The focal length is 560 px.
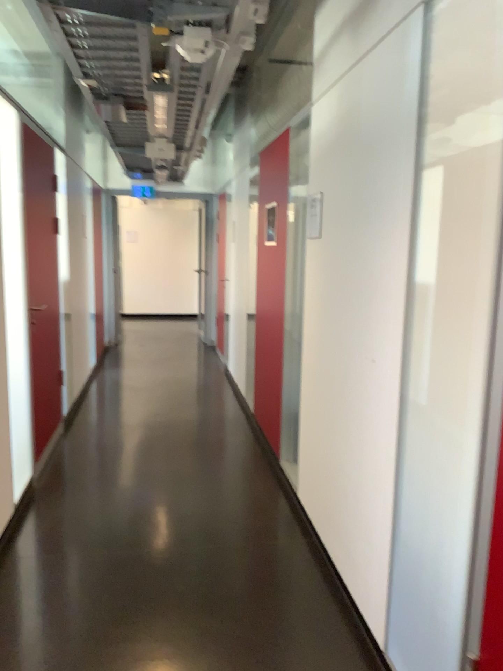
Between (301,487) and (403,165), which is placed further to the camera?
(301,487)

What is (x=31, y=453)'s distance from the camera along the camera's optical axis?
329cm

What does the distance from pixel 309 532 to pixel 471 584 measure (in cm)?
158

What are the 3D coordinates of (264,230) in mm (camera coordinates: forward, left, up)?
(4094, -88, 749)

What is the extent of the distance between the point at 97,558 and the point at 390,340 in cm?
171

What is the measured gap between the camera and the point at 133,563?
2549 mm

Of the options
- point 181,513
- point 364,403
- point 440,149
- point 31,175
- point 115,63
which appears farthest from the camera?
point 31,175

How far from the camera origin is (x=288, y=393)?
3264 millimetres

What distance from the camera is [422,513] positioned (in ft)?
5.37

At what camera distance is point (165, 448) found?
157 inches

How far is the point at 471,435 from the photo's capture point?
4.43 feet

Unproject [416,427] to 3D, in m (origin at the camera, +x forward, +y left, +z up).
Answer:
(1.68, -0.49, -0.28)

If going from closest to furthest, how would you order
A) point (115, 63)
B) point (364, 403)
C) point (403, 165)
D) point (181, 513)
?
1. point (403, 165)
2. point (364, 403)
3. point (115, 63)
4. point (181, 513)

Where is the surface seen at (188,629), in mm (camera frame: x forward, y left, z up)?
(2135, 243, -1123)

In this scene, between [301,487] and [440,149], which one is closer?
[440,149]

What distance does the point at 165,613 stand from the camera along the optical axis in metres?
2.22

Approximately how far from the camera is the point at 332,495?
247 centimetres

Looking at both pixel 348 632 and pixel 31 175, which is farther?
pixel 31 175

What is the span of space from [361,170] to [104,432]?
2975mm

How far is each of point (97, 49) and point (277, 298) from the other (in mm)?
1792

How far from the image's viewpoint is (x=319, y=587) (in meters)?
2.42

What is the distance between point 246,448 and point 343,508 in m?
1.76

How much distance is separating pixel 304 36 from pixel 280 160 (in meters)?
0.89
